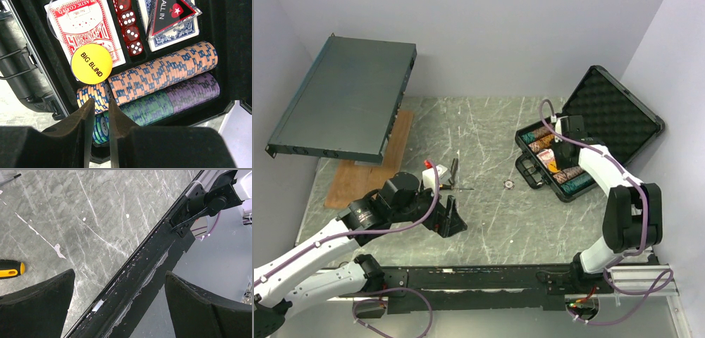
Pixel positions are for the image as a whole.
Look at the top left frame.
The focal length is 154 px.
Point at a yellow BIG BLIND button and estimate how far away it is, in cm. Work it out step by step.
Position in the image: (92, 63)
Edge pixels: (82, 82), (101, 45)
Size in the image = √((101 - 82)² + (82 - 45)²) = 42 px
Real size ≈ 4.9 cm
Depth = focal length · real size / size in the image = 154 · 4.9 / 42 = 18.0 cm
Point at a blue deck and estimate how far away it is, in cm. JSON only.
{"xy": [173, 33], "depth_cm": 19.1}
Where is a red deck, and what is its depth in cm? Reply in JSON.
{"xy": [87, 28], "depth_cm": 17.0}
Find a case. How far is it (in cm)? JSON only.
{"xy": [3, 56], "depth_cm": 17.1}
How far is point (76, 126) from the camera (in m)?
0.080
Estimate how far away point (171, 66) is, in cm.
18.5
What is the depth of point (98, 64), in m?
0.180
